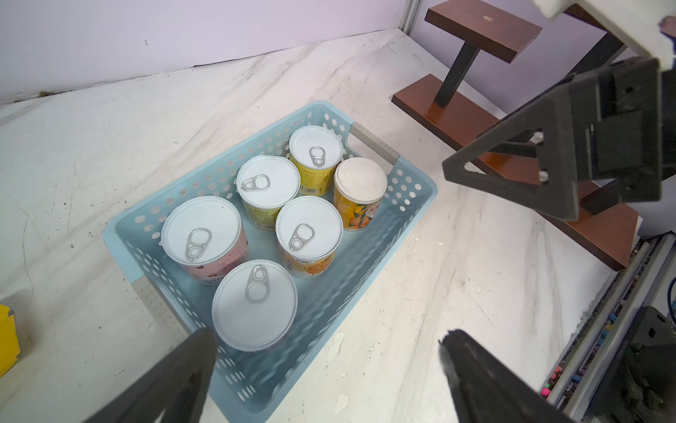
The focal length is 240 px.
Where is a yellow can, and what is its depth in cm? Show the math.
Pixel: (268, 177)
Opposite edges: (238, 172), (286, 202)
Apparent span = sqrt((286 - 238)**2 + (202 - 172)**2) = 57 px
Physical span ~ 6.8 cm
Depth = focal length * physical span / apparent span = 240 * 6.8 / 57 = 28.6 cm
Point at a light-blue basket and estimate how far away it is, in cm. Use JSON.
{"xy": [254, 379], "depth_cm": 23.7}
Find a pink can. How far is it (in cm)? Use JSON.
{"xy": [205, 243], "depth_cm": 23.9}
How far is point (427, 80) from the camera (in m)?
0.555
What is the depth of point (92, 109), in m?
0.382
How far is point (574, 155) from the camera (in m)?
0.122
